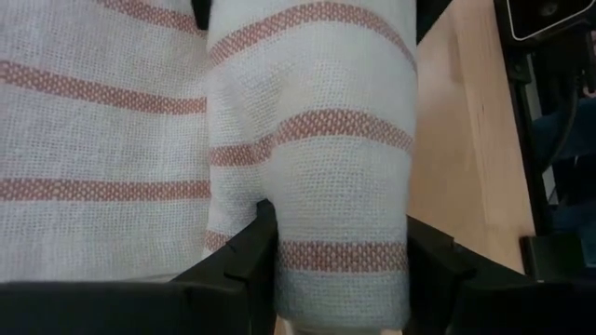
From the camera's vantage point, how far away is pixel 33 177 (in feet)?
0.323

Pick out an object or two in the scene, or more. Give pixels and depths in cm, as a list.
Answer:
- cloth [326,186]: 7.4 cm

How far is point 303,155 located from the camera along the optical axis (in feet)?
0.252

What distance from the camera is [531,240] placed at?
0.630 ft

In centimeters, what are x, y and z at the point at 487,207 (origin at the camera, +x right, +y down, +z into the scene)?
(11.6, 2.3, 18.6)

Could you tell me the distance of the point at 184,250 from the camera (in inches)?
4.57

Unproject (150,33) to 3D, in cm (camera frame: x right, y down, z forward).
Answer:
(-6.2, -5.6, 12.3)

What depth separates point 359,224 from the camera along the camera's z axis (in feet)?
0.233

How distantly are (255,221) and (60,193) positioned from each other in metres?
0.070

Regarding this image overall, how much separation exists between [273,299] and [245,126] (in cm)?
5.4

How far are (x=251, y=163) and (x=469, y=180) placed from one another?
14.5 cm

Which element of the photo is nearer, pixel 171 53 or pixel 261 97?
pixel 261 97

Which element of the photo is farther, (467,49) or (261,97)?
(467,49)

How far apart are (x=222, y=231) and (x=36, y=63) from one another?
0.279ft

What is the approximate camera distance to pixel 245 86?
0.311 ft

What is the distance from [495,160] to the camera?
195 mm

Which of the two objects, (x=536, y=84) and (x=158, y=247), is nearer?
(x=158, y=247)

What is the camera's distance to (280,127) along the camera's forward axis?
3.31 inches
